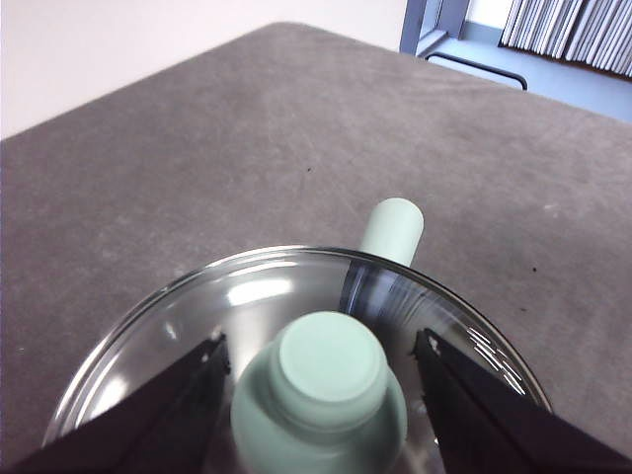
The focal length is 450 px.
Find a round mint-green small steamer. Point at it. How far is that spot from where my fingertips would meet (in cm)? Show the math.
Where the fingertips would meet: at (327, 345), depth ≈ 12.3 cm
Round mint-green small steamer: at (319, 407), depth ≈ 10.4 cm
Forward = object depth − fingertip depth = 10.4 − 12.3 = -1.9 cm
Right of the fingertips ≈ -0.2 cm
Down from the fingertips ≈ 1.0 cm
Distance = √(forward² + right² + down²) = √((-1.9)² + (-0.2)² + 1.0²) = 2.2 cm
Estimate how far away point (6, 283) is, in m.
0.35
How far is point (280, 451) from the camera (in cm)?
11.4
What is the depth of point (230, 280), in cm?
18.2
